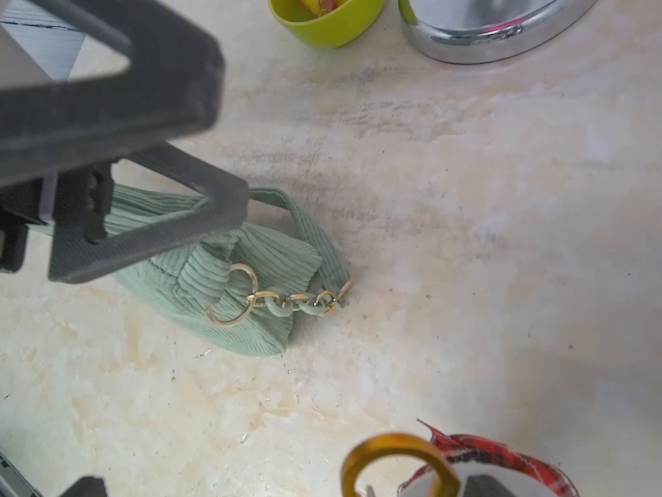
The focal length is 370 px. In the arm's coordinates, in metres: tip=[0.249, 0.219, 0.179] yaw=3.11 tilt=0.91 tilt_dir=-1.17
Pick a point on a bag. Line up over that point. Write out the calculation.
Bag: pixel (217, 272)
Going straight down, the gripper lands at: (337, 462)
Error right in the image ≈ -0.073 m
Error up in the image ≈ 0.079 m
Image right, in the arm's axes = (cos(yaw), sin(yaw)) = (cos(3.11), sin(3.11)) = (-1.000, 0.032)
Image up, in the arm's axes = (-sin(yaw), cos(yaw)) = (-0.032, -1.000)
Move = error right × image right + error up × image up = -0.073 × (-1.000, 0.032) + 0.079 × (-0.032, -1.000) = (0.070, -0.081) m
Goal = tip + move = (0.249, 0.219) + (0.070, -0.081) = (0.319, 0.138) m
Length of the move = √(0.070² + (-0.081)²) = 0.107 m
Already lined up (within 0.02 m)? 0.107 ≥ 0.02, so no
